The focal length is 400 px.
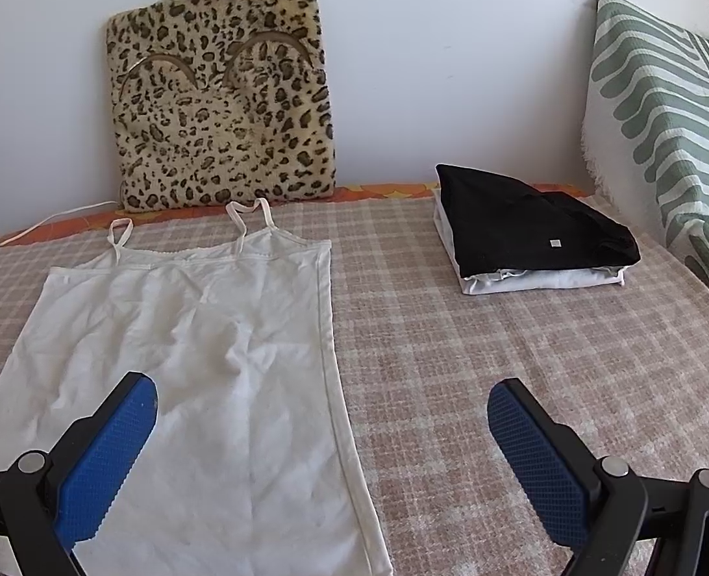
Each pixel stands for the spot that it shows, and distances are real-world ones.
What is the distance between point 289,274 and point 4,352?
1.163 ft

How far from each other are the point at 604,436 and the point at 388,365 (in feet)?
0.641

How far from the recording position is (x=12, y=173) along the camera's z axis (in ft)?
1.906

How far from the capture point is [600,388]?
29.8cm

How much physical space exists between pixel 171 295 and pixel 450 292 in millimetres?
295

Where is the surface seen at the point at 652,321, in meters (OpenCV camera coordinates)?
(0.338, 0.043, 0.361)

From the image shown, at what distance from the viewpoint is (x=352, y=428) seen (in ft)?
0.928

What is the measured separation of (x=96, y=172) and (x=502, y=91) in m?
0.778

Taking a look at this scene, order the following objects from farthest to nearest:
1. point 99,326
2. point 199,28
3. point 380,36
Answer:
point 380,36, point 199,28, point 99,326

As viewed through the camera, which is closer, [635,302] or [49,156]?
[635,302]

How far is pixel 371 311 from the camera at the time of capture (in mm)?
391

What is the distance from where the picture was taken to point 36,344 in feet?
1.081

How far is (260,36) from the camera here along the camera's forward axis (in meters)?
0.507

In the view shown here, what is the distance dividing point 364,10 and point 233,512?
2.250 ft

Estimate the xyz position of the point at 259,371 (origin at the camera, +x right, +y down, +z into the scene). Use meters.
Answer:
(-0.077, 0.069, 0.320)

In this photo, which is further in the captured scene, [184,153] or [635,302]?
[184,153]

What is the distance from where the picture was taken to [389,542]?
0.692ft

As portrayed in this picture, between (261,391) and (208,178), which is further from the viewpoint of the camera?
(208,178)

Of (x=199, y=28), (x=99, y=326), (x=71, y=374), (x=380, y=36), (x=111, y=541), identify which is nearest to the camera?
(x=111, y=541)

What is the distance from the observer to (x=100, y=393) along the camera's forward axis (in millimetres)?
288

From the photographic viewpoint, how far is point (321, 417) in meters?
0.288

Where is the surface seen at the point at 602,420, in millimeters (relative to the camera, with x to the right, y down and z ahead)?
(205, 110, 272)

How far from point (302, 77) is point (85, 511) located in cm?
59.5
